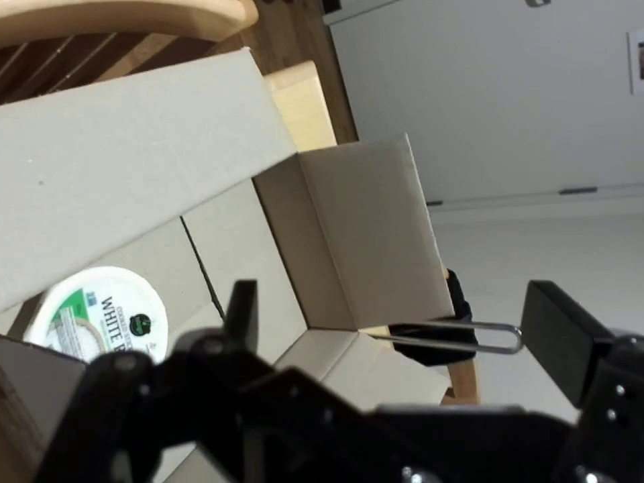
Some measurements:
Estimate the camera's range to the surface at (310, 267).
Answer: 69.6 centimeters.
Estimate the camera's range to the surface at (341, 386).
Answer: 62.3 centimeters.
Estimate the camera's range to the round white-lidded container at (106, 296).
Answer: 45.4 centimeters.
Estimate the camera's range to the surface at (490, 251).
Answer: 224.8 centimeters.
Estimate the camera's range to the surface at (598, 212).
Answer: 218.9 centimeters.
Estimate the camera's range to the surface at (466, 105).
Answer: 227.6 centimeters.
